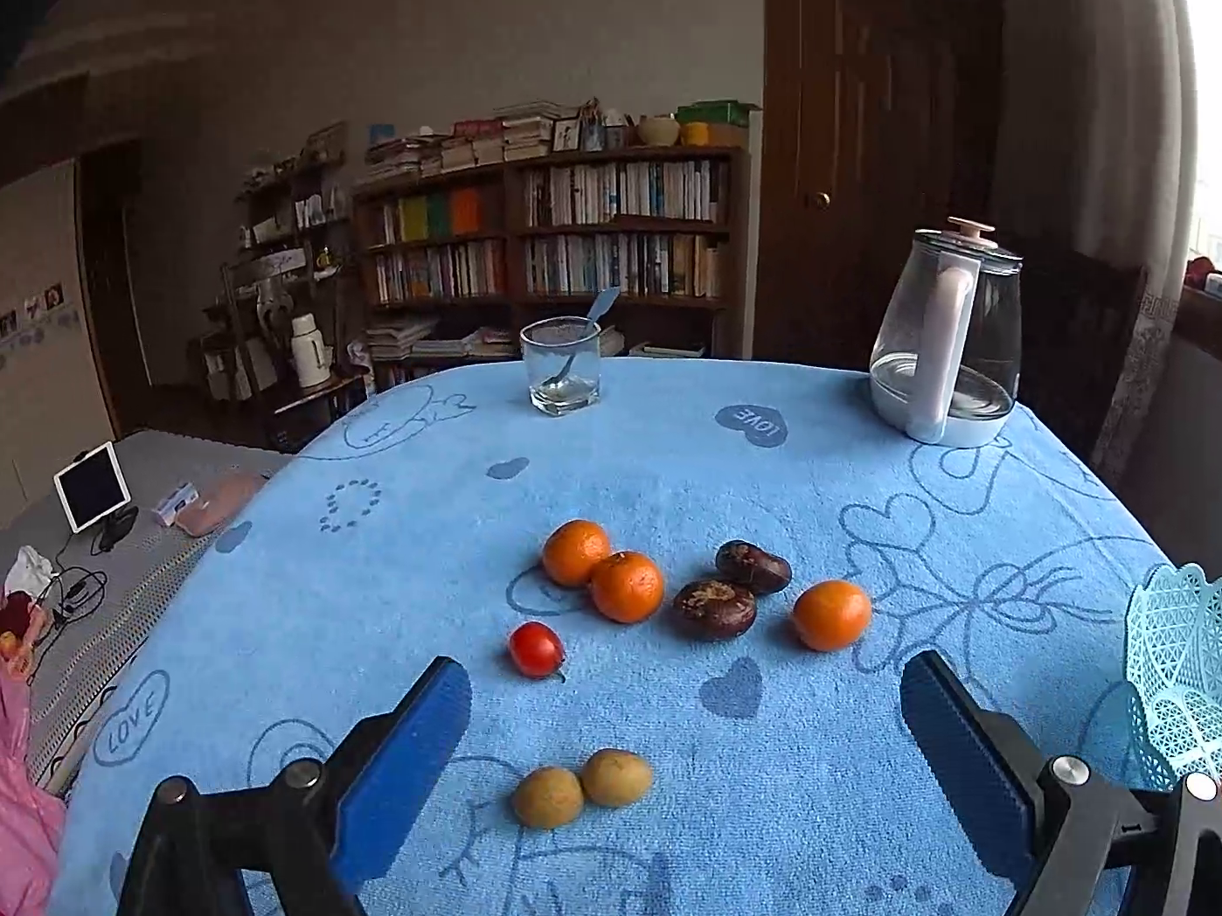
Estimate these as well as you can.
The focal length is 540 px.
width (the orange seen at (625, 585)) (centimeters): 4
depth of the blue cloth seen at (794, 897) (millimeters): 165
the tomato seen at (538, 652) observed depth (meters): 0.24
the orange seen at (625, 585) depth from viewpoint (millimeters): 273
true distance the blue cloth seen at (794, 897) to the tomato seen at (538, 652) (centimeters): 16
